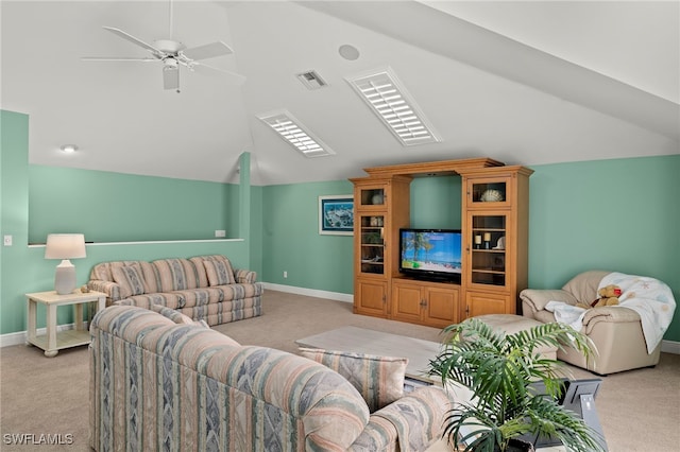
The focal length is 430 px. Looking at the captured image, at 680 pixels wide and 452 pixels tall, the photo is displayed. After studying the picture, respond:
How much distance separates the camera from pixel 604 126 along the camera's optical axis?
4.41 metres

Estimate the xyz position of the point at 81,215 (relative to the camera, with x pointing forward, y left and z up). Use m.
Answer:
(5.98, 3.60, 0.14)

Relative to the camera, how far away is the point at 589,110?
4.28m

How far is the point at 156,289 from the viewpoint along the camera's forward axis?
5.40 m

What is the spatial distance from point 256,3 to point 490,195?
3290 mm

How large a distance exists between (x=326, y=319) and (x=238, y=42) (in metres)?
3.66

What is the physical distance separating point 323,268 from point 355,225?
1.60 m

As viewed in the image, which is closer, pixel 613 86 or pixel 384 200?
pixel 613 86

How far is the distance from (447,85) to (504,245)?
6.36 ft

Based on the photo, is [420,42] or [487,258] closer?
[420,42]

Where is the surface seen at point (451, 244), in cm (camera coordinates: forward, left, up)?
(552, -142, -24)

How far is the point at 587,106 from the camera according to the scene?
419cm

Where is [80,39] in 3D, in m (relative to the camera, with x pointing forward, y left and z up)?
(4.19, 2.53, 1.82)

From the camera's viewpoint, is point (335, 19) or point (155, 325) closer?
point (155, 325)

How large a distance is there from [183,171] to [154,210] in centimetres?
77

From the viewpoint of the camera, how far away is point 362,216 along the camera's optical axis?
6.16 metres

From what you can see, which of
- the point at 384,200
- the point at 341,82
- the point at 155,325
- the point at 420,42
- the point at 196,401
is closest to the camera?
the point at 196,401

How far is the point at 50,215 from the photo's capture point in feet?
18.6

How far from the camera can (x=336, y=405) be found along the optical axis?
4.29ft

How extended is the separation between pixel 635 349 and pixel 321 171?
4.88m

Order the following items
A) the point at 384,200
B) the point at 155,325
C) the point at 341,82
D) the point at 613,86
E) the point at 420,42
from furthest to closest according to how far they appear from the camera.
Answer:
1. the point at 384,200
2. the point at 341,82
3. the point at 420,42
4. the point at 613,86
5. the point at 155,325

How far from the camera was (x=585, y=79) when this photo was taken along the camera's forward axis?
10.6 feet

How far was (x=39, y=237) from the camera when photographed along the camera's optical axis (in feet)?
18.3
